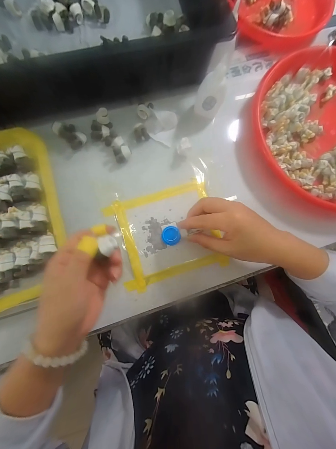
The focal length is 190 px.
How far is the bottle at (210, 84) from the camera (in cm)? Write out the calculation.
Edge pixels: (227, 55), (201, 117)
Actual span ≈ 10.4 cm
Span in pixels = √((227 - 201)² + (117 - 55)²) = 67 px
Depth = focal length · actual span / span in pixels = 190 · 10.4 / 67 = 29.5 cm
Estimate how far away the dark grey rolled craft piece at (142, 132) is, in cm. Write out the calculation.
Edge pixels: (137, 123), (144, 141)
Actual span ≈ 3.2 cm
Span in pixels = √((144 - 137)² + (141 - 123)²) = 19 px
Depth = focal length · actual span / span in pixels = 190 · 3.2 / 19 = 32.0 cm
